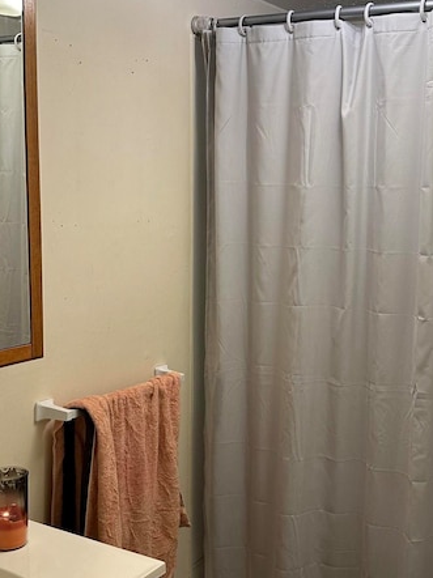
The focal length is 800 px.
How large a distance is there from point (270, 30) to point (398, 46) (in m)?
0.40

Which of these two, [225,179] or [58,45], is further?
[225,179]

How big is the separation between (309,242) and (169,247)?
43 centimetres

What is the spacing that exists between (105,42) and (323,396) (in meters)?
1.18

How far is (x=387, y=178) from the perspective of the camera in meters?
2.22

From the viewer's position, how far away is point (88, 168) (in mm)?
2091

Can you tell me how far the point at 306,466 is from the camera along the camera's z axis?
2.40 m

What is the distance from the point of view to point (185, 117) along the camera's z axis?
246cm

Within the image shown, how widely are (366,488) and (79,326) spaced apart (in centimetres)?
96

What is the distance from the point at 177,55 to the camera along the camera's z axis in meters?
2.40

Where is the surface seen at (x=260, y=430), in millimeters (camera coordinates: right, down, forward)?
(140, 446, 2477)

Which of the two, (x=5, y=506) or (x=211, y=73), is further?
(x=211, y=73)

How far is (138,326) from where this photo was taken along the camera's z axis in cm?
232

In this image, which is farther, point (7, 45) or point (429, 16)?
point (429, 16)

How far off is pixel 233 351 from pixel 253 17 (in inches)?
39.6

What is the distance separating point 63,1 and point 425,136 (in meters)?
0.99

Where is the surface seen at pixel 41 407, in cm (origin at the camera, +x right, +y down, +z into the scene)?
(-43, 29, 198)

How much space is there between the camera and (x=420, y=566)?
2.23 metres

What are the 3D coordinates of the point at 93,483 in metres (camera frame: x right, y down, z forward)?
(-0.31, 0.49, 1.98)

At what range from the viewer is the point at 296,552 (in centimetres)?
241

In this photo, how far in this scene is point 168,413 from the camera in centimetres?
225
